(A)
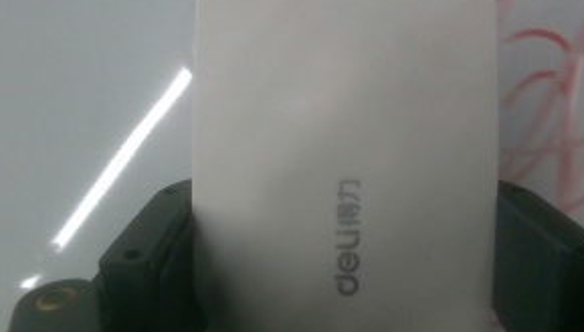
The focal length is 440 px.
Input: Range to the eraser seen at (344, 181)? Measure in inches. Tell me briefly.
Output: Looks like 3.3 inches.
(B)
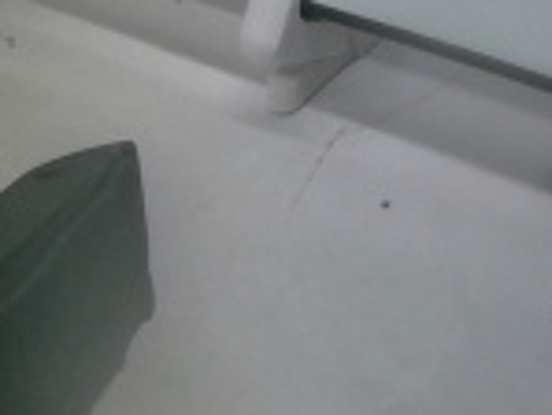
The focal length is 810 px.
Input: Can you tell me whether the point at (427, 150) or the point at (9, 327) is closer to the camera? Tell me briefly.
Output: The point at (9, 327).
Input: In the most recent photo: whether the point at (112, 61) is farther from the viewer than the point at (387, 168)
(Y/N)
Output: Y
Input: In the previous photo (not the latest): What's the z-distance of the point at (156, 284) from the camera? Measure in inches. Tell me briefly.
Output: The camera is 2.7 inches from the point at (156, 284).
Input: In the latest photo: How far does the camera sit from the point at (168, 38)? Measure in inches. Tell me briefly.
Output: Looks like 9.3 inches.
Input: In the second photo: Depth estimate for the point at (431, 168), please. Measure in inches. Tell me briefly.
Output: Approximately 7.3 inches.
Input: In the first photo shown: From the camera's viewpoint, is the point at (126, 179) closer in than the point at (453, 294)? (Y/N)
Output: N
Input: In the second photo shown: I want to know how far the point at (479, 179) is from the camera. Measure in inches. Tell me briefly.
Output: Estimated at 7.1 inches.
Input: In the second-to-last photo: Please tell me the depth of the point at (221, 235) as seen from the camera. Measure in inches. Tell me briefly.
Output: Maybe 3.4 inches.
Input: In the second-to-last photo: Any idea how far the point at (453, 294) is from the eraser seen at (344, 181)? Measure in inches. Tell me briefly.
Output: About 1.2 inches, straight-line.
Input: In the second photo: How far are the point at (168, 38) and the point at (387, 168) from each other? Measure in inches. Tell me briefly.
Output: Just about 3.3 inches.
